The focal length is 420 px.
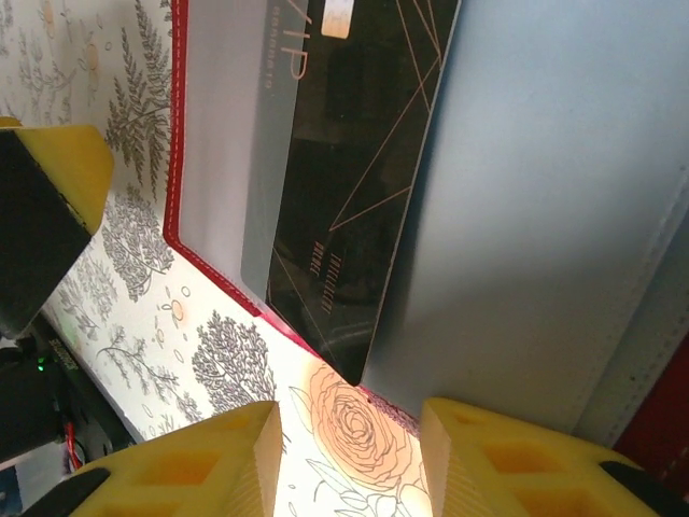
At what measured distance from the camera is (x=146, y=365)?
211 millimetres

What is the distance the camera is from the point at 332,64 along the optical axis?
9.1cm

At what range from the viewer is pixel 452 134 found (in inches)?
3.13

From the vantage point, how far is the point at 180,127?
14.8 cm

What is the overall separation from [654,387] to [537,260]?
0.026m

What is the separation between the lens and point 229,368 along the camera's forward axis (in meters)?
0.157

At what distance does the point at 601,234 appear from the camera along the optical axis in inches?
2.60

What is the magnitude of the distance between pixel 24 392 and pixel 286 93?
0.302 meters

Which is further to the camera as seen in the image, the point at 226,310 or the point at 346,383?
the point at 226,310

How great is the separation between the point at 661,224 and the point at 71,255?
146 mm

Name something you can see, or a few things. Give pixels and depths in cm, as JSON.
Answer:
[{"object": "open card holder", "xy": [538, 162], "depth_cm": 7.0}]

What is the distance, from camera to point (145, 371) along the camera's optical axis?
0.214 metres

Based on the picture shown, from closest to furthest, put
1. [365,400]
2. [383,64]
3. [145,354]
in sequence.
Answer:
[383,64], [365,400], [145,354]

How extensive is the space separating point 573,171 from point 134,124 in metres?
0.169

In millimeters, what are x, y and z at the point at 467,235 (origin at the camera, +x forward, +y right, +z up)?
(81, 23, 4)

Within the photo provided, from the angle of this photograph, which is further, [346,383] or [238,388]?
[238,388]

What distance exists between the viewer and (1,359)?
0.293 m

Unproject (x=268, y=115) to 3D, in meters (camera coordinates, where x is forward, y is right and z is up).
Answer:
(0.113, -0.021, 0.038)
